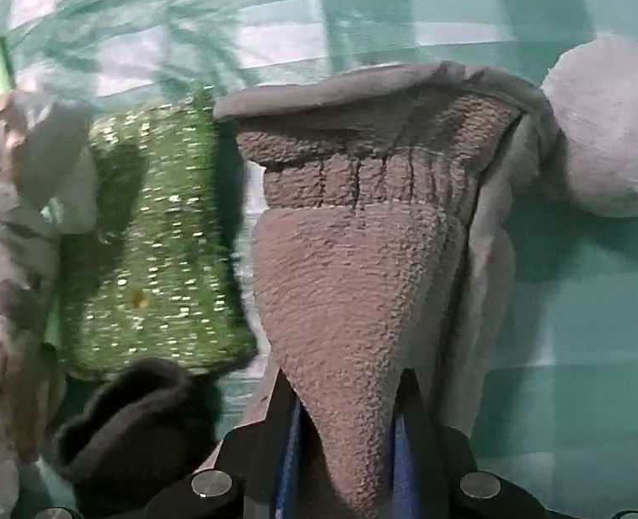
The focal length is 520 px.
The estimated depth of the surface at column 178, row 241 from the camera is 177mm.
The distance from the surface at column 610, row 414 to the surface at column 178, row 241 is 161mm.
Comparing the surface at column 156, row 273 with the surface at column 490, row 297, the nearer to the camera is the surface at column 490, row 297.
